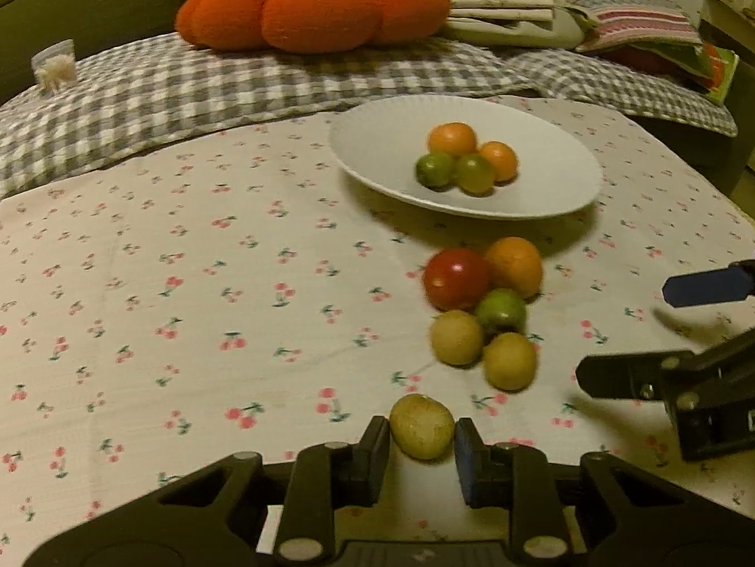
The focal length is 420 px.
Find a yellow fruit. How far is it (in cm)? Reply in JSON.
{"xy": [516, 262], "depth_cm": 22.1}
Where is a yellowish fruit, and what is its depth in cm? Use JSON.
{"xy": [510, 358], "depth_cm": 18.9}
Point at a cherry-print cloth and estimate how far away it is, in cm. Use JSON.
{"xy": [184, 305], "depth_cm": 21.4}
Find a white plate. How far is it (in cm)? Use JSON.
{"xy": [376, 141], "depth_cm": 31.1}
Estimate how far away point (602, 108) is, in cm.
47.8
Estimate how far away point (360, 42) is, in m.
0.379
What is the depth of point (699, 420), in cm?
9.4
